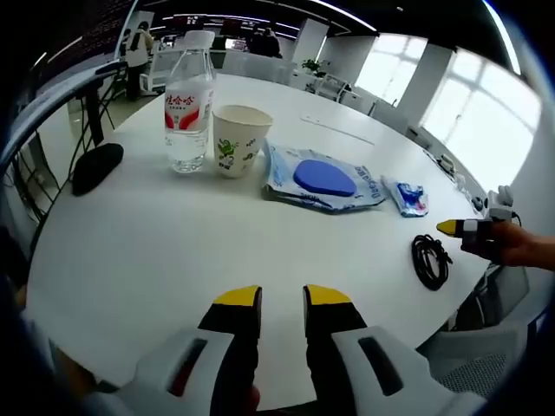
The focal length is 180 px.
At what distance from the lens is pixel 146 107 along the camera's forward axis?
1.071 ft

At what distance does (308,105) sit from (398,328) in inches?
29.99

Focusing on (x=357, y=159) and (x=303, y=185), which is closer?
(x=303, y=185)

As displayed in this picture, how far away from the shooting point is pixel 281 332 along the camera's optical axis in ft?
0.415

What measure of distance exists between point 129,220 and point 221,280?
12.1 centimetres

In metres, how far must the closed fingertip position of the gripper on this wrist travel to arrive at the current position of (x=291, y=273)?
0.047

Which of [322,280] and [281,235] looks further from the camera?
[281,235]

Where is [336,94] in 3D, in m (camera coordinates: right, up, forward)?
(1.023, 2.148, 2.939)

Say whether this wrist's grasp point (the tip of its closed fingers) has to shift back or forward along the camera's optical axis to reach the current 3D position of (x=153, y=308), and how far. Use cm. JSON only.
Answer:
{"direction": "back", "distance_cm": 2.0}

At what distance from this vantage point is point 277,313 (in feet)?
0.452

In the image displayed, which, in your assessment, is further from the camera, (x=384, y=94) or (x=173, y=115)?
(x=384, y=94)

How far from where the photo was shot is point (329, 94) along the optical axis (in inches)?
115.76

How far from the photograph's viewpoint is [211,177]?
22.3cm

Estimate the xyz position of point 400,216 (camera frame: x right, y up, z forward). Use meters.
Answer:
(0.226, -0.018, 0.300)

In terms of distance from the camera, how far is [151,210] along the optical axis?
16.3 centimetres

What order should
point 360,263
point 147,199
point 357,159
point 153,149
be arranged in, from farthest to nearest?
1. point 357,159
2. point 153,149
3. point 360,263
4. point 147,199

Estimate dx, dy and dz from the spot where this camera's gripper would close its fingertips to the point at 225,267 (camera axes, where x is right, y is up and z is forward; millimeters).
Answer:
(-48, -4, 29)

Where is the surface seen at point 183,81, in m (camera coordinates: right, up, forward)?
(-0.097, 0.122, 0.128)

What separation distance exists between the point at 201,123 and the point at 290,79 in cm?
107.2

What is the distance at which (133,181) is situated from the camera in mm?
177

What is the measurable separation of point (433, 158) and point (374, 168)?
1409 mm

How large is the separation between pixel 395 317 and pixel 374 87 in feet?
15.022

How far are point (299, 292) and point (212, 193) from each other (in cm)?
14.6

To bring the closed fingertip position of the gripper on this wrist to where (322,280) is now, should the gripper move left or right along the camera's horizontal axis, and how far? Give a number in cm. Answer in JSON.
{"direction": "right", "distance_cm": 4.2}

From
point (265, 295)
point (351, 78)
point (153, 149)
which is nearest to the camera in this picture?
point (265, 295)

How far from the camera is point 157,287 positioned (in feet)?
0.385

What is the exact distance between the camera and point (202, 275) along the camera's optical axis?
14.0 cm
